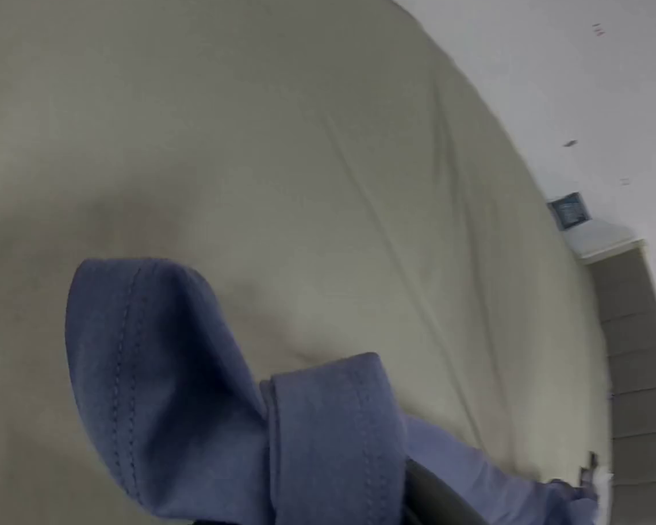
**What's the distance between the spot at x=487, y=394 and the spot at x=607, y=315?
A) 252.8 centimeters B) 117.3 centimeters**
B

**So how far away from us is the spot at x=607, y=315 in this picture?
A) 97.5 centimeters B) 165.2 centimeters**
A

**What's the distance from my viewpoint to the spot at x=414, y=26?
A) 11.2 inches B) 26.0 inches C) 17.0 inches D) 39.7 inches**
B

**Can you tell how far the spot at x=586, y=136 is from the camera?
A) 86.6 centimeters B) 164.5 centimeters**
A

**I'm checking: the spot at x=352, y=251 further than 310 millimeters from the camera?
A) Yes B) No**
B

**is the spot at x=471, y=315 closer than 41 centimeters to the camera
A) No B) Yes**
B

